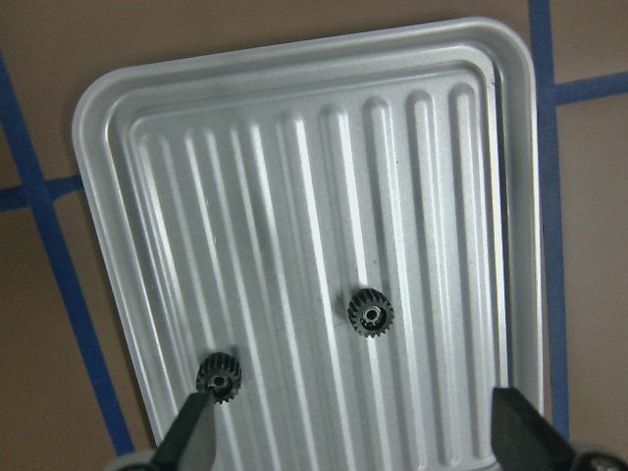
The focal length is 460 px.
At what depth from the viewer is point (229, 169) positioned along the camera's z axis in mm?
209

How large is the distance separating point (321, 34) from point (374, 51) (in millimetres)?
24

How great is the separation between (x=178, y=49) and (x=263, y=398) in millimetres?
174

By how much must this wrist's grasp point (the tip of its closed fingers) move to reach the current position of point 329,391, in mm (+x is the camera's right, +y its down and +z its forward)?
(-5, 25, 82)

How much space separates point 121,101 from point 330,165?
0.095 meters

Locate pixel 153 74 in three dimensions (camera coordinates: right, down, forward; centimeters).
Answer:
(-6.8, -6.7, 19.0)

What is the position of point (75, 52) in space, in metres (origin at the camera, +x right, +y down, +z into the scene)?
(-0.101, -0.077, 0.191)

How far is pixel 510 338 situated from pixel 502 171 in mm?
91

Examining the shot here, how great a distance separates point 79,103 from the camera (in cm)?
18.6

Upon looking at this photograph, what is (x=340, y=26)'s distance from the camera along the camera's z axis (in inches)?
7.84

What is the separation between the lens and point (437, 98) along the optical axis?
0.689ft

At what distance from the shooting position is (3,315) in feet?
0.706

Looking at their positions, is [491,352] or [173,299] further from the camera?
[491,352]

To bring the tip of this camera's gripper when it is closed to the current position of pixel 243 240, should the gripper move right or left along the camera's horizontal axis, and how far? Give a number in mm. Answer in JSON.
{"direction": "left", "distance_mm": 46}

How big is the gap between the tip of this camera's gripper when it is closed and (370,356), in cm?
8.1

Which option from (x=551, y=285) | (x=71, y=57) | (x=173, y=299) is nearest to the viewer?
(x=71, y=57)

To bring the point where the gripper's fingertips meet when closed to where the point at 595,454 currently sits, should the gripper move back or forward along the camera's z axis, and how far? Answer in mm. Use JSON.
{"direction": "back", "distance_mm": 57}

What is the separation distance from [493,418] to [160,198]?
161 mm

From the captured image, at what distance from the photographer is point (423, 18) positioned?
0.661ft

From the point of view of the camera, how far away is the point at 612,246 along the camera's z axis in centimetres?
24.0

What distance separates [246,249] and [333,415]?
0.103m

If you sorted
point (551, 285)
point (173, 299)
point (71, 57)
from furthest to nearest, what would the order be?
point (551, 285)
point (173, 299)
point (71, 57)

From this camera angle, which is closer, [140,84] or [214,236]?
[140,84]

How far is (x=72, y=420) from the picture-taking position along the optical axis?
232 millimetres

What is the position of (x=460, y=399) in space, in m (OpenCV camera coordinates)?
(0.080, 0.090, 0.251)

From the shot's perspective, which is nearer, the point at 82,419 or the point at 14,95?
the point at 14,95

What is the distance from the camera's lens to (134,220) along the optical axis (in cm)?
21.0
